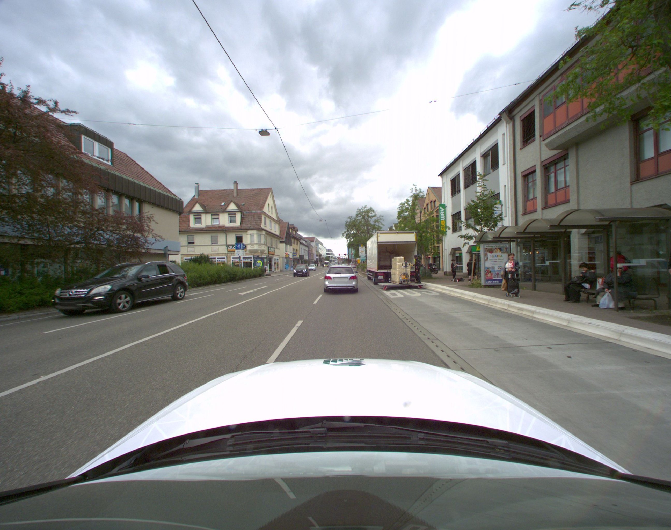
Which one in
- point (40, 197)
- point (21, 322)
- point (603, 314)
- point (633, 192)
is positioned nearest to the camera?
point (603, 314)

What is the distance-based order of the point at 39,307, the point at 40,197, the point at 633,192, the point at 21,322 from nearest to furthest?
the point at 21,322, the point at 633,192, the point at 39,307, the point at 40,197

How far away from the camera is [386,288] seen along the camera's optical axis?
1442cm

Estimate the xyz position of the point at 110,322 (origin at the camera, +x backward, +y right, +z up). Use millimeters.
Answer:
(-6802, -6209, -1572)

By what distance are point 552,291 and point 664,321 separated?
5666mm

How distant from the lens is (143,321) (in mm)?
6809

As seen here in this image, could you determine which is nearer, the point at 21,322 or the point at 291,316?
the point at 291,316

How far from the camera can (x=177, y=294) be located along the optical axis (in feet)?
37.2

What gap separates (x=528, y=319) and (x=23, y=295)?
1661cm

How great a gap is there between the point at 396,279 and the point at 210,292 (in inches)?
426

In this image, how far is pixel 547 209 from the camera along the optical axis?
1285 centimetres

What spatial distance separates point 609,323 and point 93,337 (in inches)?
407

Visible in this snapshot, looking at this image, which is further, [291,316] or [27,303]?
[27,303]

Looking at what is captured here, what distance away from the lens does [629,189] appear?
9133mm

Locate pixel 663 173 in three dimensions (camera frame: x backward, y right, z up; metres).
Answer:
(-8.16, 10.50, 2.88)

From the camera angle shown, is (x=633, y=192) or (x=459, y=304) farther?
(x=633, y=192)

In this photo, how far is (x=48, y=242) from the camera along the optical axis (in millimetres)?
11678

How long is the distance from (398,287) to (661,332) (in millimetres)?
11288

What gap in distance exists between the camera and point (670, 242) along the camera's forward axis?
5.82m

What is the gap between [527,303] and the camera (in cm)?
733

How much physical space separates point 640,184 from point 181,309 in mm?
16639

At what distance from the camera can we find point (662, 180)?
8.22 metres

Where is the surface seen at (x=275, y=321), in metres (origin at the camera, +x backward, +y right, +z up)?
(-6.71, -1.73, -1.52)
